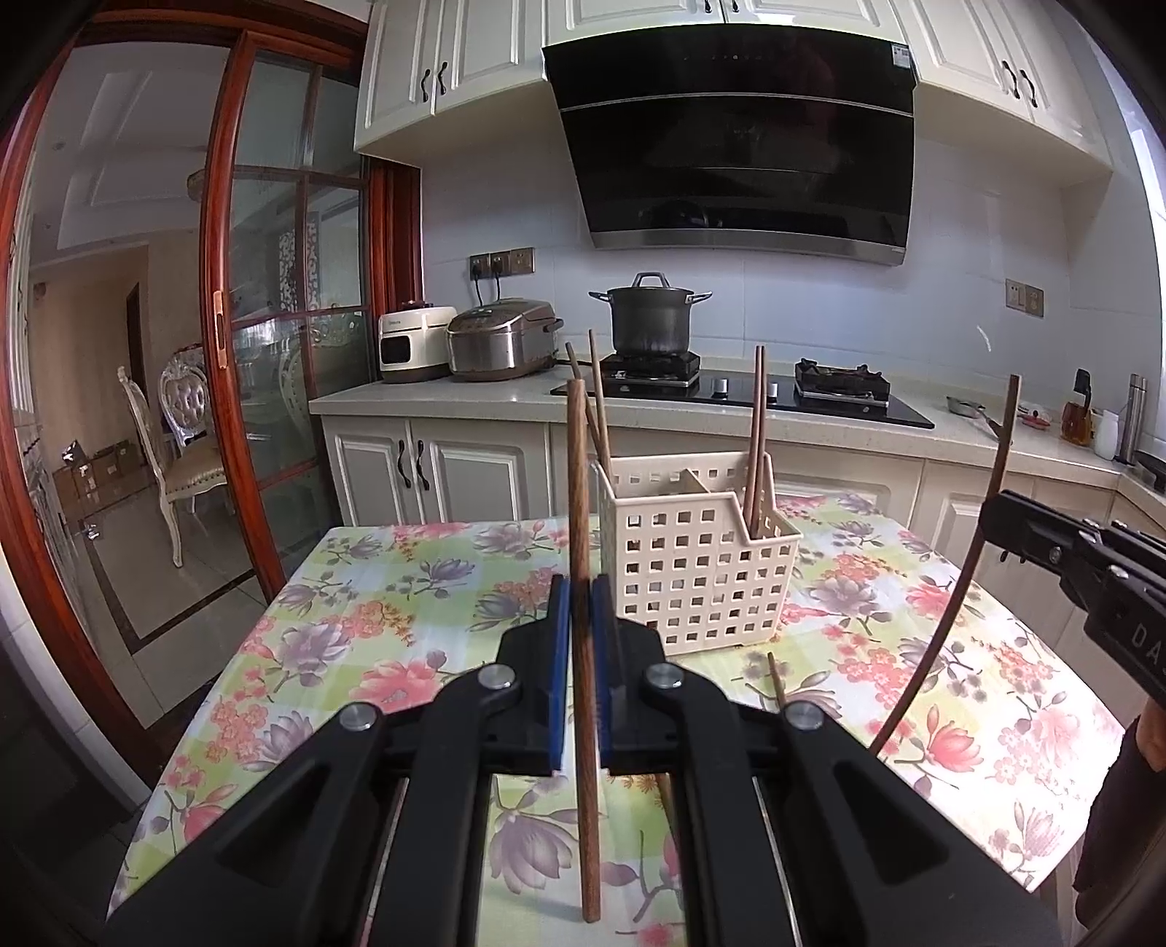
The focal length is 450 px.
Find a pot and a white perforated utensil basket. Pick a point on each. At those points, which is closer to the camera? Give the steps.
Pot: at (649, 317), depth ≈ 96.3 cm
White perforated utensil basket: at (682, 560), depth ≈ 30.7 cm
Compare the depths: 30.7 < 96.3
Answer: white perforated utensil basket
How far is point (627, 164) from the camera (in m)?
0.967
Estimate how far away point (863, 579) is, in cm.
42.1
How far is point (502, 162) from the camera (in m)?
1.271
